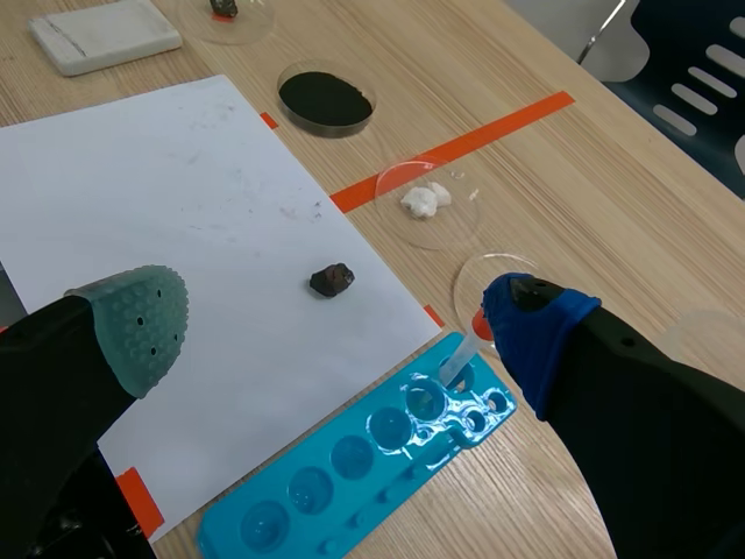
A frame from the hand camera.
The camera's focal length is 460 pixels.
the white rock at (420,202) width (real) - 2.5 centimetres
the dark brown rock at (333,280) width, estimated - 1.9 centimetres
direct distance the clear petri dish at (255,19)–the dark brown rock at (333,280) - 31.3 centimetres
